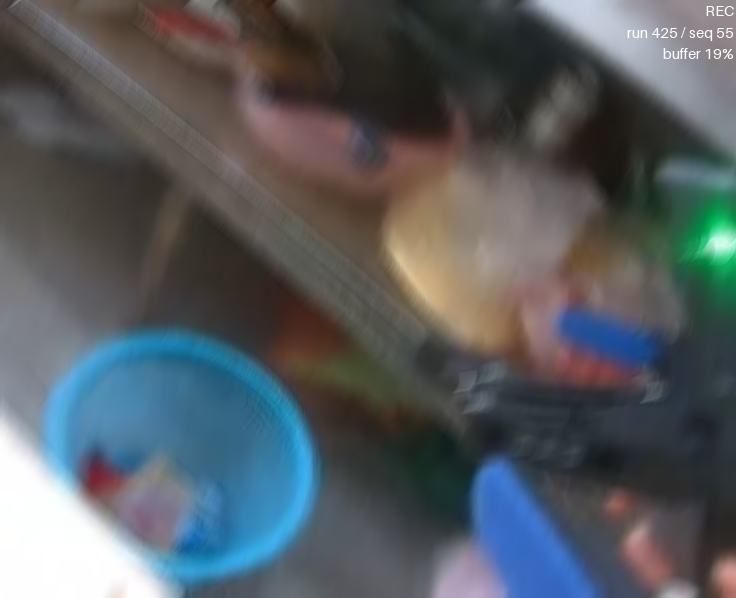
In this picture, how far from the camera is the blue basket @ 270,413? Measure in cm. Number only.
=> 64.3
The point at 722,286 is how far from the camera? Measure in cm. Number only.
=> 14.7
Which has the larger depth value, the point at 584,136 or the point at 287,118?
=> point at 584,136
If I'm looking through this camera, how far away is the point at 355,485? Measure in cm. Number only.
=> 86.8
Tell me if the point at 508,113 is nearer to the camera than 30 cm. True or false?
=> false
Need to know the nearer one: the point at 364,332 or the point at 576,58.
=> point at 364,332
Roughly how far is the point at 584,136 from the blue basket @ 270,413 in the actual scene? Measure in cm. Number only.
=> 51.7
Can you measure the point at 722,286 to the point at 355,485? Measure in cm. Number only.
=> 77.1
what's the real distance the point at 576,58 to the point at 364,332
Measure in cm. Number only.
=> 45.7
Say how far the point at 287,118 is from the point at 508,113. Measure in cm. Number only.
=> 34.9
